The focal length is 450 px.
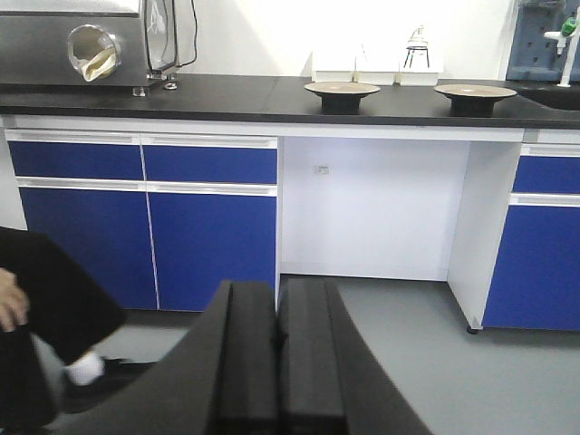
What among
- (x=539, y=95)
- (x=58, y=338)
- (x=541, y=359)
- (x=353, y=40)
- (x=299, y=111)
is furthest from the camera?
(x=353, y=40)

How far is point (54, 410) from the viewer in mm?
1021

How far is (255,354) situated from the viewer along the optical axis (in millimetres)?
85

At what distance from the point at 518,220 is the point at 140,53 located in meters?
1.212

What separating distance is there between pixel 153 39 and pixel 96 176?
498 mm

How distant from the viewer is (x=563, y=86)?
5.516ft

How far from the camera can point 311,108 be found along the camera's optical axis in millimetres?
1281

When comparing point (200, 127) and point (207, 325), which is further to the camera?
point (200, 127)

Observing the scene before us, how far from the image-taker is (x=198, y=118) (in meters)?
1.231

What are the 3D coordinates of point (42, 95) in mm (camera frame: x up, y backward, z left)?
(309, -1371, 711)

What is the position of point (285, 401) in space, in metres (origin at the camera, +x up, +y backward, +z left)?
(-0.032, -0.071, -0.001)

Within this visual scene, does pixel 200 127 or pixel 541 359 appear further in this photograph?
pixel 541 359

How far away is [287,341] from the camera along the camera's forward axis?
8.4 cm

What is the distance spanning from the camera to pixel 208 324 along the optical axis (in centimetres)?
8.9

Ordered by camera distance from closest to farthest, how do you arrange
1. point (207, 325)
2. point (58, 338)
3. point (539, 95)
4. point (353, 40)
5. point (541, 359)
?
point (207, 325)
point (58, 338)
point (541, 359)
point (539, 95)
point (353, 40)

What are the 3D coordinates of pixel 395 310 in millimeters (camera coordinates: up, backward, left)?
(-410, -1642, -428)

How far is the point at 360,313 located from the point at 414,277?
31.7 centimetres

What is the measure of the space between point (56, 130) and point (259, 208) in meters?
0.617

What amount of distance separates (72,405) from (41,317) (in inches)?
12.88

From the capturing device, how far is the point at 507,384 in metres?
1.322

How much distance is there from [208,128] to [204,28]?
786 millimetres

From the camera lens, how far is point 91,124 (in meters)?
1.273

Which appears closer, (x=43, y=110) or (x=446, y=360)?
(x=43, y=110)
